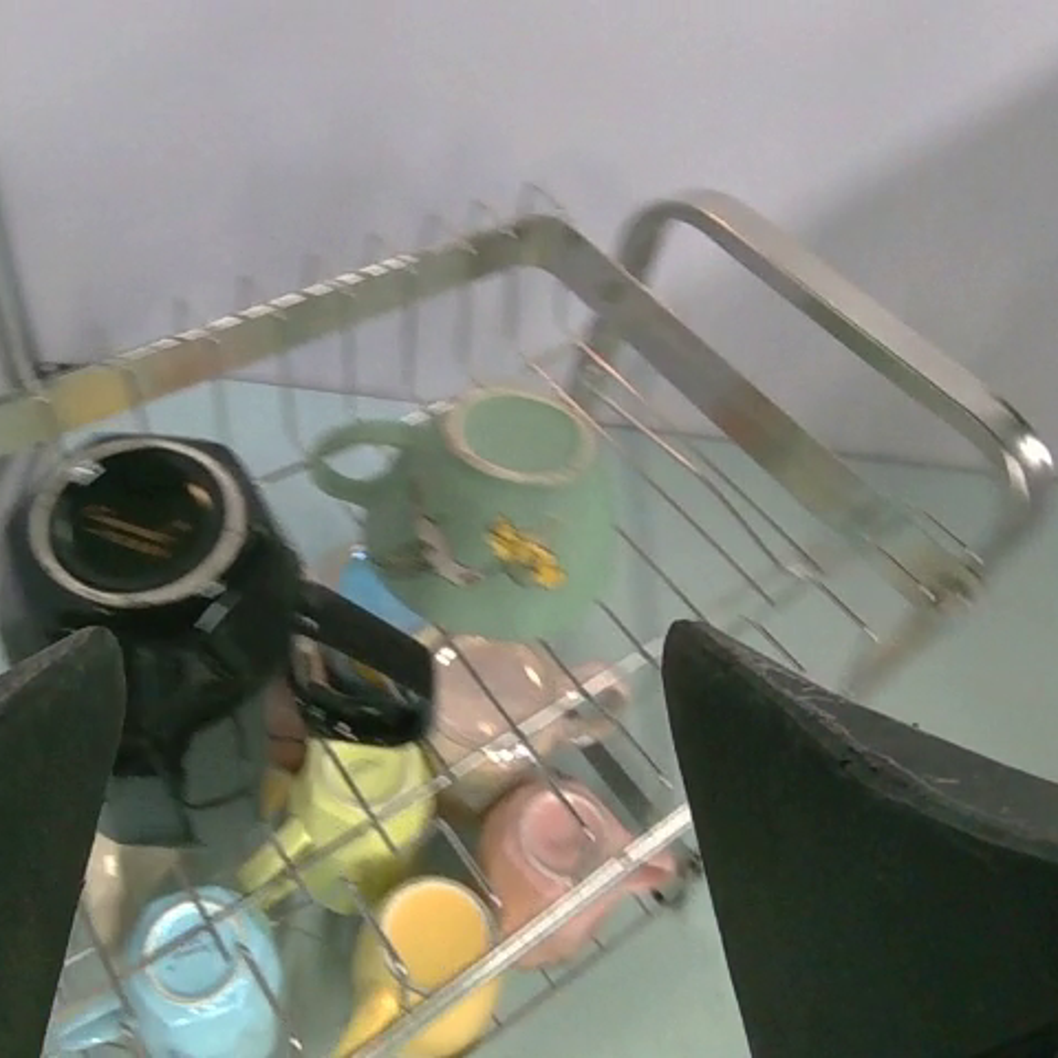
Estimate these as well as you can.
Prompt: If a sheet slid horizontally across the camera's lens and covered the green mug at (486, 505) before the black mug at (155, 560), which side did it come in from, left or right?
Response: Right

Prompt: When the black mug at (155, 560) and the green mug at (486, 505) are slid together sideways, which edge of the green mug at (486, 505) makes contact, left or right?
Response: Left

